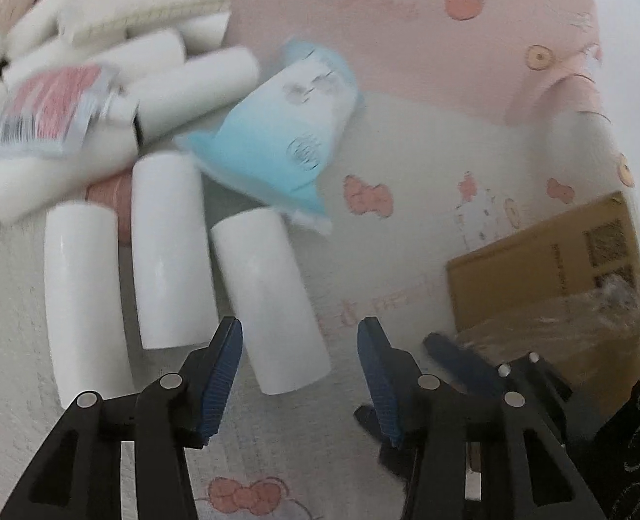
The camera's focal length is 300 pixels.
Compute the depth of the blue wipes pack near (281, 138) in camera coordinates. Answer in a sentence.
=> That's 179 millimetres.
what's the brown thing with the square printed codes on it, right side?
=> cardboard box
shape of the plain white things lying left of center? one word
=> cylindrical
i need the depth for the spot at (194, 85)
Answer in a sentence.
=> I'd estimate 163 millimetres.
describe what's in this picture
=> A black two-jaw gripper is over a pale surface printed with pink bows, with white rolls, a blue-and-white soft pack, a pink-and-white packet and a brown cardboard box lying on it.
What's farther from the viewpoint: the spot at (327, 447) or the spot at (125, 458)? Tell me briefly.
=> the spot at (327, 447)
